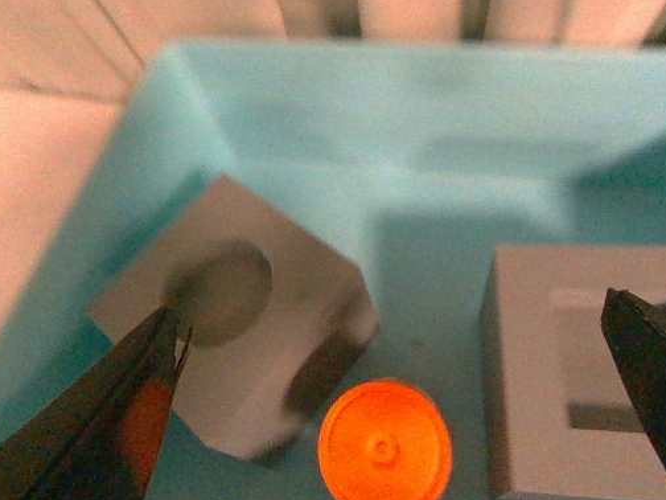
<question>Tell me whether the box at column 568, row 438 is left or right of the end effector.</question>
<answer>Right.</answer>
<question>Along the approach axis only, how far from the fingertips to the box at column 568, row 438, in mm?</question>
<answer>34 millimeters.</answer>
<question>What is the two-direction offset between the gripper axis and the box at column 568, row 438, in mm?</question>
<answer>73 millimeters right, then 88 millimeters down.</answer>
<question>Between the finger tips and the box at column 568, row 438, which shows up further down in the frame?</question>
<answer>The box at column 568, row 438.</answer>
